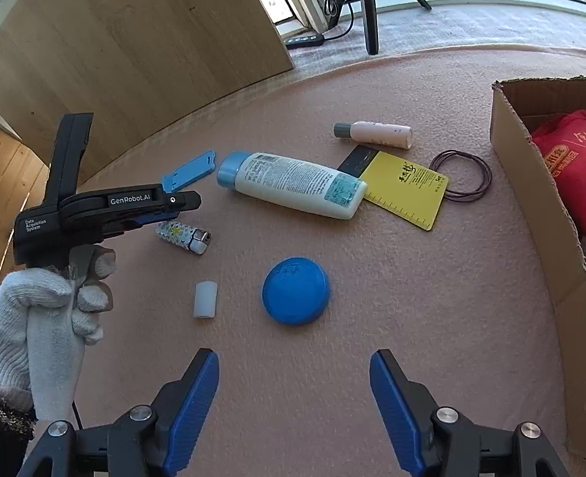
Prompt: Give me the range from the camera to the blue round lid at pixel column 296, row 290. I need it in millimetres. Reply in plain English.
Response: I'd say 209 mm.

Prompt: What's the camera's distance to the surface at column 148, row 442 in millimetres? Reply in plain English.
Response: The depth is 59 mm.

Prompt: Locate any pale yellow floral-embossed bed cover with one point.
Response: I don't see the pale yellow floral-embossed bed cover anywhere in the frame.

